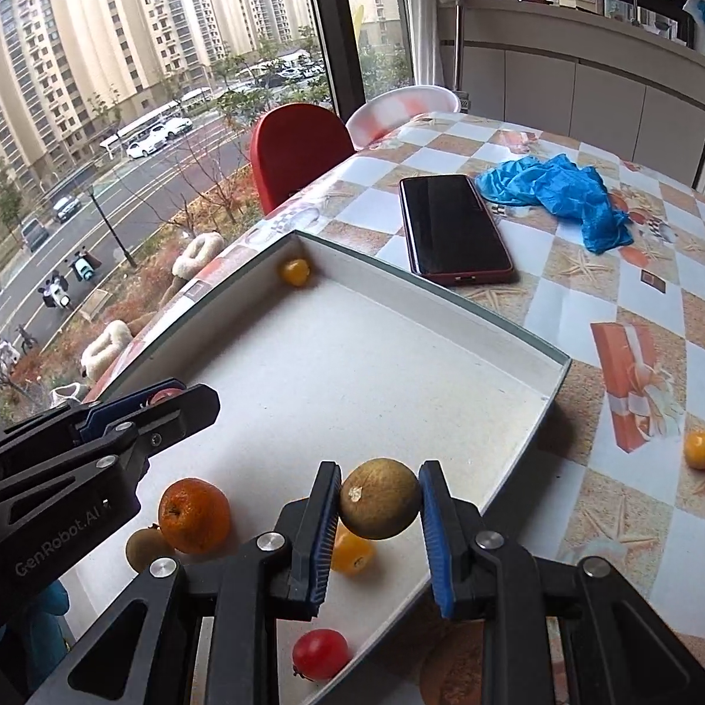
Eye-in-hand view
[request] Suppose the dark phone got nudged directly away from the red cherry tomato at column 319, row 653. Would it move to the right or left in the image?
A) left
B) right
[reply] B
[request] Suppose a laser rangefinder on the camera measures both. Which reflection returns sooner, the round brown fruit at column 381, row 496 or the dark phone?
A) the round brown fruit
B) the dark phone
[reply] A
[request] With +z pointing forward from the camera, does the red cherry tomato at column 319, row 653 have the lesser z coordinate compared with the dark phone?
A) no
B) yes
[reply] B
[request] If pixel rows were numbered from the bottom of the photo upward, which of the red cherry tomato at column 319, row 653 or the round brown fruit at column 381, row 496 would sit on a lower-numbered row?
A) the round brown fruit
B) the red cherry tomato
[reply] B
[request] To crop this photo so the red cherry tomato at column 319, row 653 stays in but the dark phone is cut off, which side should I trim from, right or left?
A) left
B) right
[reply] B
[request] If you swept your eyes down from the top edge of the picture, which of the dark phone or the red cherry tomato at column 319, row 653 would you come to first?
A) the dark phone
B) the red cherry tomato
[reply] A
